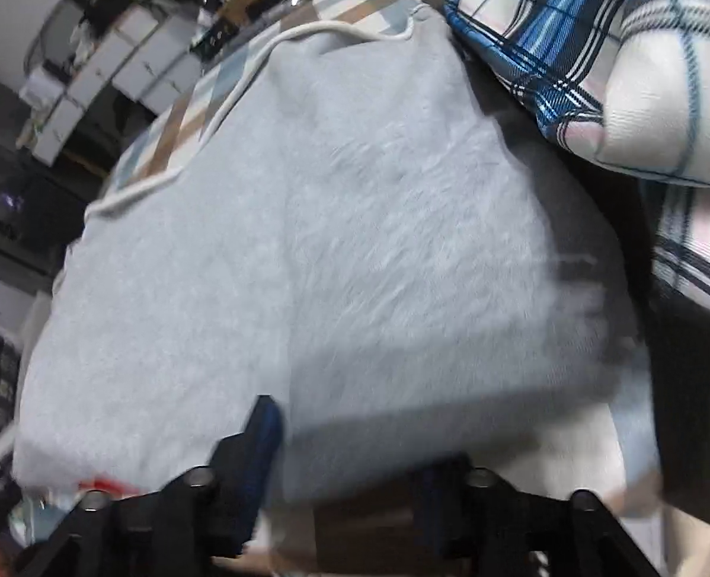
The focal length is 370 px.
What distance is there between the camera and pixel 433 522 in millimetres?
67

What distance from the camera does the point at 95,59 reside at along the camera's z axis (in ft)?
3.195

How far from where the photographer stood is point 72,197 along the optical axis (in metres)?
1.465

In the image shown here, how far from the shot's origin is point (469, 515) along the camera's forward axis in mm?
66

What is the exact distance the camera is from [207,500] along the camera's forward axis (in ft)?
0.220

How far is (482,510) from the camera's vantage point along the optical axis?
0.063 meters

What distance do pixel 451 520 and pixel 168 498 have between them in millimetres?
63

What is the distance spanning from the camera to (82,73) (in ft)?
3.266

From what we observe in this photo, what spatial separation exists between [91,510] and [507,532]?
9.1 cm

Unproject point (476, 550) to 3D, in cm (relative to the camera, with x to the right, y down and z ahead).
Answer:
(2.5, 5.1, 5.5)

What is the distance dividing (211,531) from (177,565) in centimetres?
1.5

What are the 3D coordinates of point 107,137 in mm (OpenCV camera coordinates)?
(-1425, -913, 1628)

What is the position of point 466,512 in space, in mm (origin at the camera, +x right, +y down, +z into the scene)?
(25, 49, 67)

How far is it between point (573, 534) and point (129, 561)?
9.8 cm

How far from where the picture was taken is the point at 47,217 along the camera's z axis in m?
1.515

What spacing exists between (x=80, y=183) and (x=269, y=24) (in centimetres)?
135.2

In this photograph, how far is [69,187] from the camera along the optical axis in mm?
1427

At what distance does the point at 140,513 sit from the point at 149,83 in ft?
5.423
